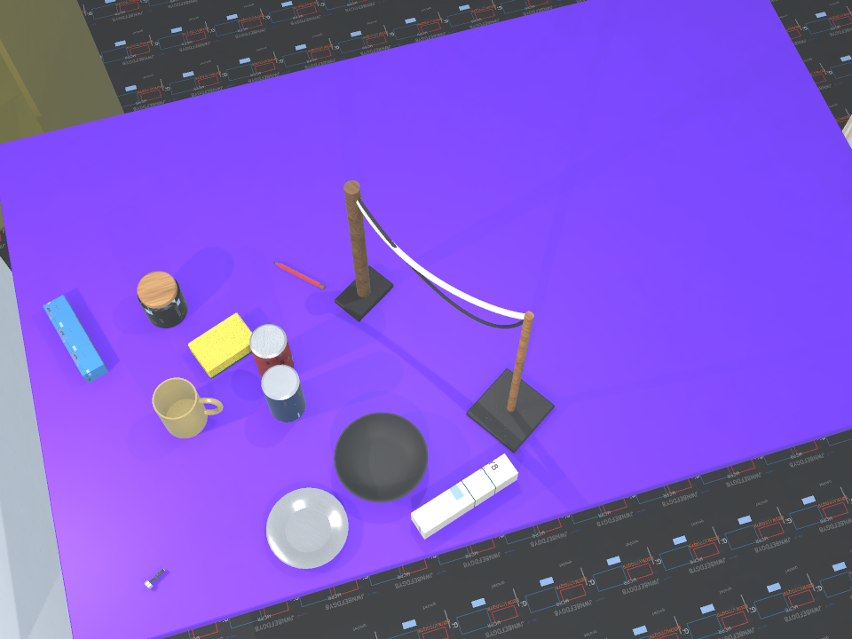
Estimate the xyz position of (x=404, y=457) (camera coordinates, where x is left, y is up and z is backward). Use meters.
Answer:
(0.039, -0.246, -1.974)

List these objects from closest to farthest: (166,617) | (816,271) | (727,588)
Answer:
(166,617) < (816,271) < (727,588)

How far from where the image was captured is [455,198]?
220.5 cm

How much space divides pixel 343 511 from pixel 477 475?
0.242 m

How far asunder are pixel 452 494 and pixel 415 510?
2.69 inches

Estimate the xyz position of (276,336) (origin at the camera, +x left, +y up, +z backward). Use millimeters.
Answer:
(262, -30, -1945)

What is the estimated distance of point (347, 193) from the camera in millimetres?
1757

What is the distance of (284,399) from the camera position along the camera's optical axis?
1901 mm

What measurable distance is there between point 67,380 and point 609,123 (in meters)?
1.181

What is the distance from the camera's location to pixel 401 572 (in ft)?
8.834

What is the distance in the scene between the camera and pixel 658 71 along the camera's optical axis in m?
2.335

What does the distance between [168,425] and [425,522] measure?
18.94 inches

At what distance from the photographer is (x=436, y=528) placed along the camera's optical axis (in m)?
1.899

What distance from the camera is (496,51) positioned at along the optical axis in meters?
2.357

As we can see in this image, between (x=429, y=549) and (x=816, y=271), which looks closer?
(x=429, y=549)

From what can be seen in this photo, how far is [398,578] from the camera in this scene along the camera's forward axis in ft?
8.816

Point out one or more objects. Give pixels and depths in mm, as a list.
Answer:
- sponge [222, 345]: 2029 mm
- mug [179, 403]: 2018 mm

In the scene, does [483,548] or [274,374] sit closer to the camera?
[274,374]
